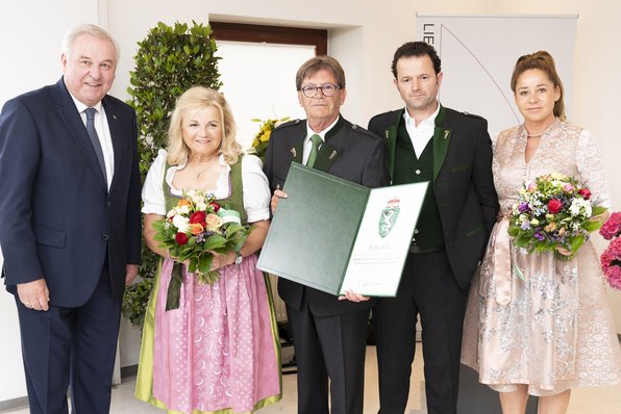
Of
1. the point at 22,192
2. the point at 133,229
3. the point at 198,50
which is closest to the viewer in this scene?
the point at 22,192

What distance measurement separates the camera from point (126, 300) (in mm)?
3808

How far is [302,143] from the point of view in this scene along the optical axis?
2735 mm

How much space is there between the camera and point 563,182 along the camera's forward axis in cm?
259

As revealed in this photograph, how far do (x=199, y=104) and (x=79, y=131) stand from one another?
0.49m

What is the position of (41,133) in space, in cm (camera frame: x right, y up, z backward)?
(-104, 28, -249)

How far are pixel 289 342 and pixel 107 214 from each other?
247 cm

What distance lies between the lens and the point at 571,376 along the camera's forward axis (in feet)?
9.02

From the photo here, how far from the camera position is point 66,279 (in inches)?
101

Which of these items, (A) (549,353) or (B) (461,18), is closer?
(A) (549,353)

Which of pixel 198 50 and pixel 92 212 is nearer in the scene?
pixel 92 212

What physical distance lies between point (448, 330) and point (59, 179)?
68.8 inches

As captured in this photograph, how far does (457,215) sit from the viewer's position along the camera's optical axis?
2.79 meters

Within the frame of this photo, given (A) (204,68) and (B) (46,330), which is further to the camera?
(A) (204,68)

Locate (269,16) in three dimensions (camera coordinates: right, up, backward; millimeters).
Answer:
(-295, 1371, -4618)

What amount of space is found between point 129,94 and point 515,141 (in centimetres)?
221

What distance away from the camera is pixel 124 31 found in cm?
402

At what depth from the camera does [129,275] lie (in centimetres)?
292

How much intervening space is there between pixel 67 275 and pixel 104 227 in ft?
0.77

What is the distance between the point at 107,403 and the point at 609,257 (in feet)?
8.95

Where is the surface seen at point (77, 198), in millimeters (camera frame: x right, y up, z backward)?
(-916, 35, -2546)

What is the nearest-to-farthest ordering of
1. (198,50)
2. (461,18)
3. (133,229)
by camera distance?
(133,229), (198,50), (461,18)

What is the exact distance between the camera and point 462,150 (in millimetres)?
2781
